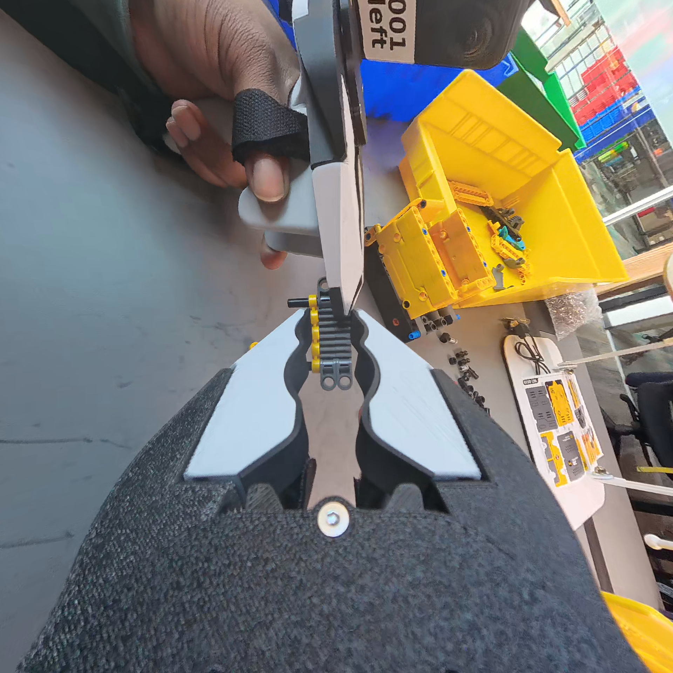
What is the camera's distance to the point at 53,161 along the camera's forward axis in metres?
0.152

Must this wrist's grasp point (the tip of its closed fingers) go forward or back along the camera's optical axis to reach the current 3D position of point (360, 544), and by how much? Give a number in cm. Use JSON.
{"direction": "back", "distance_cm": 10.4}

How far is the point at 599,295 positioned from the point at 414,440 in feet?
9.173

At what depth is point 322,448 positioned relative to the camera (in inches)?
7.43

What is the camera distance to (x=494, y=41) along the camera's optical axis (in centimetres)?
14.0

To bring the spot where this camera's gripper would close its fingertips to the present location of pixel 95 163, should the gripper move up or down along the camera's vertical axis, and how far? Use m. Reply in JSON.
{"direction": "up", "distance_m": 0.086}

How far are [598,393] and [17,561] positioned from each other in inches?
125.21

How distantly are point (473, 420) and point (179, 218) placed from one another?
0.198m

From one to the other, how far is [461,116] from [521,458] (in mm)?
364

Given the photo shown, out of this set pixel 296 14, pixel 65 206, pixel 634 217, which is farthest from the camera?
pixel 634 217

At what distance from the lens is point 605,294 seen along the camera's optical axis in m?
2.053

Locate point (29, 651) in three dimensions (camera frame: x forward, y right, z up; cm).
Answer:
(10.1, -11.0, -11.3)

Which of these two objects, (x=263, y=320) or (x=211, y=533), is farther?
(x=263, y=320)

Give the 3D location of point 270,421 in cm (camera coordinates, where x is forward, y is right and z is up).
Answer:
(7.5, -1.8, -2.2)

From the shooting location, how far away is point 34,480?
11.6 cm

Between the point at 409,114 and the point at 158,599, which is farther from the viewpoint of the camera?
the point at 409,114

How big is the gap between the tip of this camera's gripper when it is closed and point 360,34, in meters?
0.156

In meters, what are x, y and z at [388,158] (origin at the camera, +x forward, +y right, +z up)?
(0.337, 0.062, 0.212)

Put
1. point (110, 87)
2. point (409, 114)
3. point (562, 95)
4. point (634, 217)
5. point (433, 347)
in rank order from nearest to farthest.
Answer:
point (110, 87)
point (433, 347)
point (409, 114)
point (562, 95)
point (634, 217)

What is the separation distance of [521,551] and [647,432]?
229.5 centimetres

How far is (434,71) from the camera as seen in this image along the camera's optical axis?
0.302 meters

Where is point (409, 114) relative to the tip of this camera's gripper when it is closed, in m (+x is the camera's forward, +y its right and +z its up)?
(0.214, 0.094, 0.274)

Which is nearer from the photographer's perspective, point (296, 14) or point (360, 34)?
point (296, 14)

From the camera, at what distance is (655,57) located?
2.986 m

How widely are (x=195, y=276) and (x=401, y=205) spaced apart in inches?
9.76

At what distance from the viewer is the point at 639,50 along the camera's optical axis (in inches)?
121.86

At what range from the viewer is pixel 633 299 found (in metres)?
1.513
